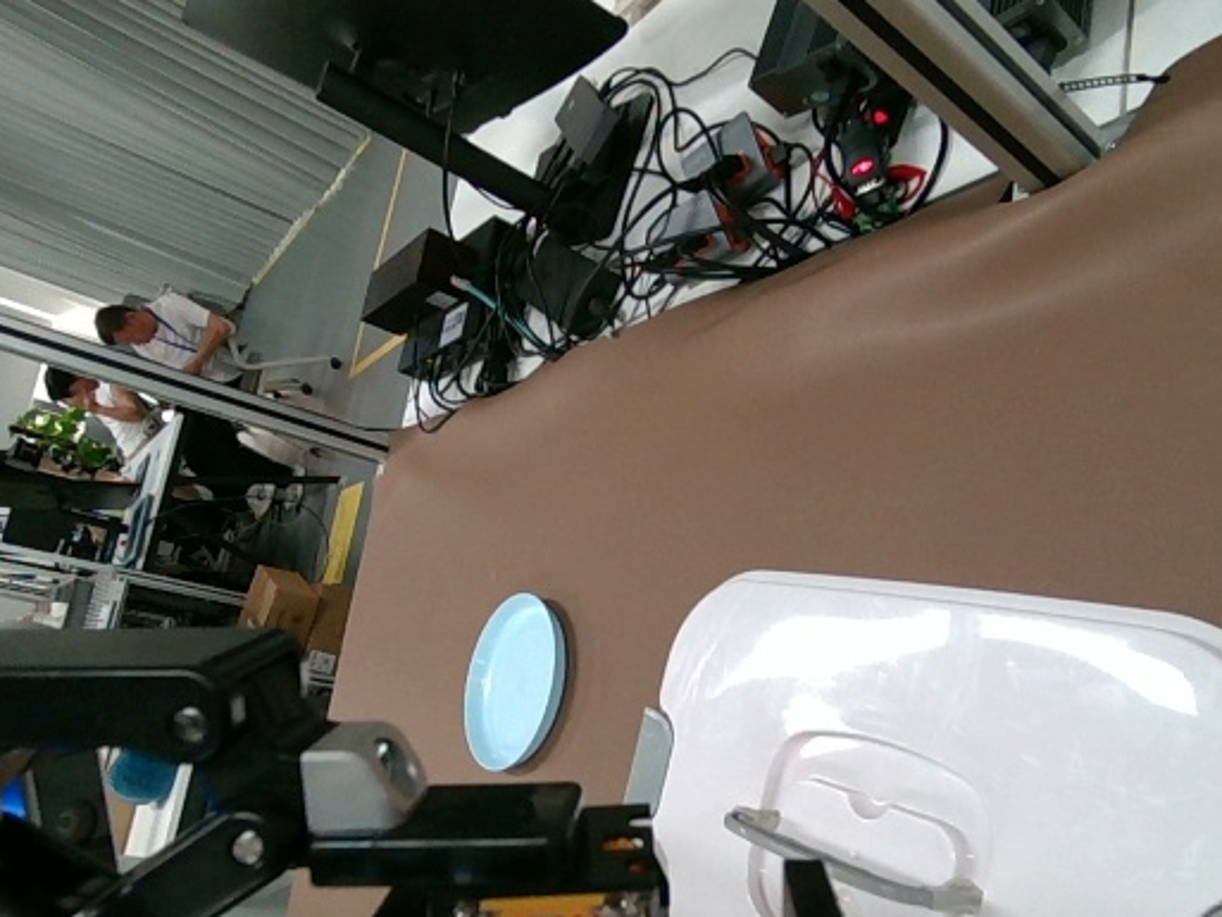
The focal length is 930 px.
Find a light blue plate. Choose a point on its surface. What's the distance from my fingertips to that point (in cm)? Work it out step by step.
Where the fingertips would meet: at (614, 901), depth ≈ 16.4 cm
Light blue plate: at (518, 668), depth ≈ 97.0 cm
Ahead = object depth − fingertip depth = 97.0 − 16.4 = 80.6 cm
Right of the fingertips ≈ -15.4 cm
Down from the fingertips ≈ 4.8 cm
Straight-line distance = √(ahead² + right² + down²) = √(80.6² + (-15.4)² + 4.8²) = 82.2 cm
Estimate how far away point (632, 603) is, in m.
0.85
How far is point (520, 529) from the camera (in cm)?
106.6
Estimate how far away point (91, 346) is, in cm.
128.3
